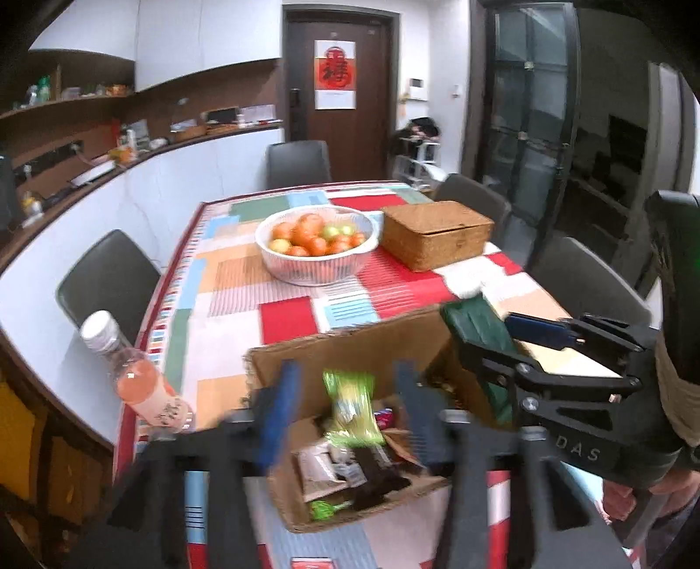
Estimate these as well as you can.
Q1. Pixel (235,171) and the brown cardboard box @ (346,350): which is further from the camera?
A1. pixel (235,171)

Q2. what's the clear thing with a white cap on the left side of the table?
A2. It's a bottle with a pinkish-orange drink in it.

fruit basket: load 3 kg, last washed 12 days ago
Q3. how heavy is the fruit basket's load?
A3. The fruit basket's load is 3 kg.

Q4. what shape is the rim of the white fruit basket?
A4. round

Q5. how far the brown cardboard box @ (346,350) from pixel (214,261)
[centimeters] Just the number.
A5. 50.3

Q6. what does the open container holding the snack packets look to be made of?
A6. brown cardboard

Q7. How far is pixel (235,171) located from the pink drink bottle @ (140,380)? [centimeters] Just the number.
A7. 176.8

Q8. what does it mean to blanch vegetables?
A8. boil briefly, then chill in ice water

